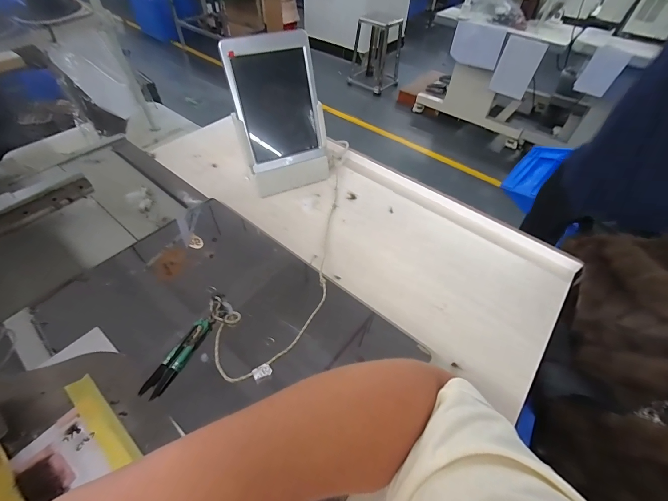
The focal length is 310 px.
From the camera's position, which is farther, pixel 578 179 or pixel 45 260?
pixel 578 179

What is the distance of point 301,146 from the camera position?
24.10 inches

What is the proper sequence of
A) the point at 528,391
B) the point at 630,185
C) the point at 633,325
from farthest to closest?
the point at 630,185, the point at 633,325, the point at 528,391

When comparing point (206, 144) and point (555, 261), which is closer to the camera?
point (555, 261)

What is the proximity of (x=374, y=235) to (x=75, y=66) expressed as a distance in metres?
0.77

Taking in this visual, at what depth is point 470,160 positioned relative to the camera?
2454 millimetres

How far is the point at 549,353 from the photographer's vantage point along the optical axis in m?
0.42

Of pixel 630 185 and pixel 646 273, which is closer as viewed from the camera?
pixel 646 273

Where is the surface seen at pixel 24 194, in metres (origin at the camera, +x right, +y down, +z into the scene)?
(-0.455, -0.083, 0.460)

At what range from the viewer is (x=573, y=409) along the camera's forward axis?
39.4 cm

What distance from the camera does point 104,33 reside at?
0.72 metres

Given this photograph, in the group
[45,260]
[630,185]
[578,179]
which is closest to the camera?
[45,260]

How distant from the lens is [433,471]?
0.21 meters

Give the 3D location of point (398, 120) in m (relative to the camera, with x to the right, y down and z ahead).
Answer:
(0.508, -1.025, 2.472)

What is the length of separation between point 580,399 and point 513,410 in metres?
0.10

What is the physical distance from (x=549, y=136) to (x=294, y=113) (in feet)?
7.34

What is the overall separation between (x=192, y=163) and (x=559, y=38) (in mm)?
2057

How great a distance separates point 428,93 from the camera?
256.5 centimetres

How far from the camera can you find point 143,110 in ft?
2.89

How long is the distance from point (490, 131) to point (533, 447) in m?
2.40

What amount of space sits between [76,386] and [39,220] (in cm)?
29.5

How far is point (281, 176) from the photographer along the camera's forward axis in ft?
1.93

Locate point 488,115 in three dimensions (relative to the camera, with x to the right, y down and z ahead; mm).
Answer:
(1095, -954, 2216)
